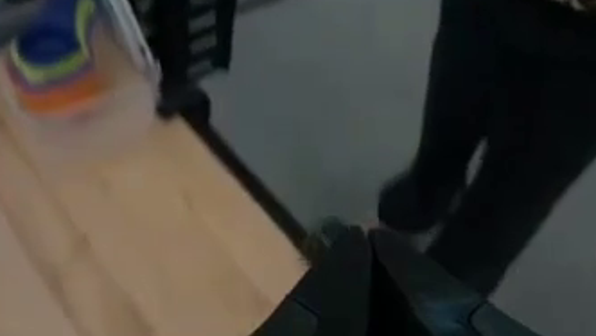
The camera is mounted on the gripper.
more remote of pixel column 338, row 326 and pixel column 487, row 139	Pixel column 487, row 139
more remote of pixel column 577, row 200 and pixel column 47, row 0	Pixel column 577, row 200
more remote of pixel column 411, row 187 and pixel column 347, row 117	Pixel column 347, row 117
pixel column 128, row 227 depth (from camera)	55.8 cm
pixel column 128, row 227 / pixel column 47, row 0 distance	26.8 cm
estimated 3D distance, pixel column 577, row 200 to pixel column 347, row 117	76.7 cm
